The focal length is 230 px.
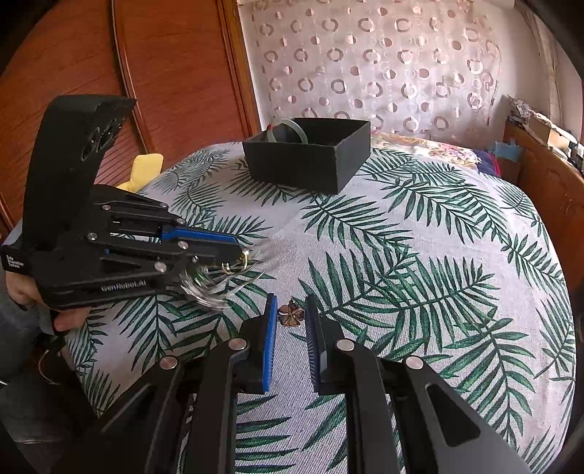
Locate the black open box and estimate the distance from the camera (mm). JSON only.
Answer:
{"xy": [310, 160], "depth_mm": 221}

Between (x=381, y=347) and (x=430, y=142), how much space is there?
1394 millimetres

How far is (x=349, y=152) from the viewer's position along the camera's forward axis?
0.228 meters

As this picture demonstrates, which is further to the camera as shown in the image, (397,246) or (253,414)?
(397,246)

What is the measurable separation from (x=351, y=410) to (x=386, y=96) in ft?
7.040

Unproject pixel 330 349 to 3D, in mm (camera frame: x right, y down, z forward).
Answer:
(15, 40, 79)

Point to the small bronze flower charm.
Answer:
[289, 315]

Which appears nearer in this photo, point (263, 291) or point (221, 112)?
point (263, 291)

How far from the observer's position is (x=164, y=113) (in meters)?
0.781

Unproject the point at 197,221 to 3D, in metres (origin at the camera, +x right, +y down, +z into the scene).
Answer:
(-0.108, -0.029, 0.244)

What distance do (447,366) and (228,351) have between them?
4.82 inches

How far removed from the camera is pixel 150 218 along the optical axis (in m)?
0.144

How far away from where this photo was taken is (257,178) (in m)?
0.286

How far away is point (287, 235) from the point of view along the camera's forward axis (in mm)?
201

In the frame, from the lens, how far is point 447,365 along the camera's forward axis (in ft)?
0.315

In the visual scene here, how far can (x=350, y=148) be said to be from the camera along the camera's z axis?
22.7cm

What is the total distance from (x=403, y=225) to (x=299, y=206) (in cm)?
10.6

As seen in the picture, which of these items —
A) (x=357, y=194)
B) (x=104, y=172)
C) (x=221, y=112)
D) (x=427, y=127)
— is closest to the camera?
(x=357, y=194)

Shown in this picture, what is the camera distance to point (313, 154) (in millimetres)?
213
